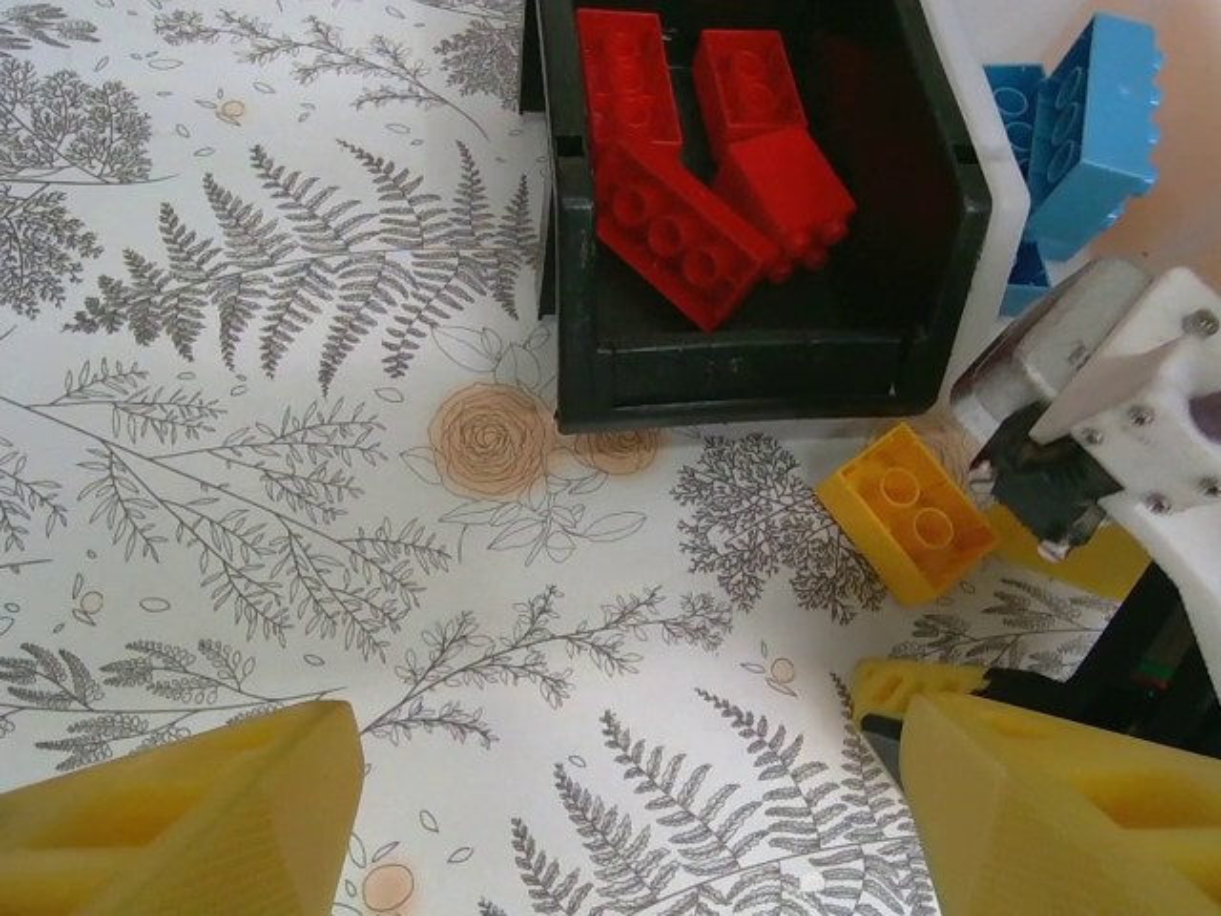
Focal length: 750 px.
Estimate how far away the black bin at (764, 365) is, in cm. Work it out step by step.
Physical span ~ 12.1 cm
Opposite edges: (549, 216), (990, 195)
Span in the image = sqrt((990 - 549)**2 + (216 - 195)**2) = 441 px
Distance = focal length * physical span / span in the image = 750 * 12.1 / 441 = 20.6 cm
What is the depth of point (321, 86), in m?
0.28
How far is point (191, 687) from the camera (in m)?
0.20
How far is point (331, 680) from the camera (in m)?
0.21
